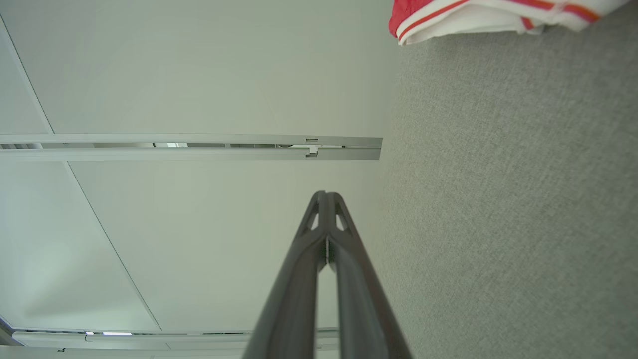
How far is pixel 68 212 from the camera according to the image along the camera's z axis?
2.504 ft

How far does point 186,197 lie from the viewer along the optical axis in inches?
29.09

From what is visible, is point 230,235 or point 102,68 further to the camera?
point 230,235

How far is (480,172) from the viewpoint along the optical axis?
0.587ft

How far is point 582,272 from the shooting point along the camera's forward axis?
0.113 m

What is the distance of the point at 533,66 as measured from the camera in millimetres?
135

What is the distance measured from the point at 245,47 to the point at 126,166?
484 mm

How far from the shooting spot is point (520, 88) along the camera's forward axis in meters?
0.145

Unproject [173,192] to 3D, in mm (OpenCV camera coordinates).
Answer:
(-440, 40, 730)

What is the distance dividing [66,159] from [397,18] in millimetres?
919

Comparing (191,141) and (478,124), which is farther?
(191,141)

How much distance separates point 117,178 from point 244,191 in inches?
14.67

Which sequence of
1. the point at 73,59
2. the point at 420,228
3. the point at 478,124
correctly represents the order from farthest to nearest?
1. the point at 73,59
2. the point at 420,228
3. the point at 478,124

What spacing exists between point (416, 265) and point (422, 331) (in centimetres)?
7.0

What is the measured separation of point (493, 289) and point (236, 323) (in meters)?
1.146

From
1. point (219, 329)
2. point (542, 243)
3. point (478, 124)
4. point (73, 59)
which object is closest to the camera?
point (542, 243)

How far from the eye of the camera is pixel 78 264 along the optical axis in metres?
0.871

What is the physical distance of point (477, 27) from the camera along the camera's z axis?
147 millimetres

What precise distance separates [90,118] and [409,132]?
794mm

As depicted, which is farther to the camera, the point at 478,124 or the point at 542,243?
the point at 478,124

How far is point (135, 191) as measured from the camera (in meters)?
0.727

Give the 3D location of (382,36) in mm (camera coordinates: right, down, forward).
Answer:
(144, -333, 568)

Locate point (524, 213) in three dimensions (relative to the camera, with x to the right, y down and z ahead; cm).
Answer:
(12.1, 2.0, 14.4)
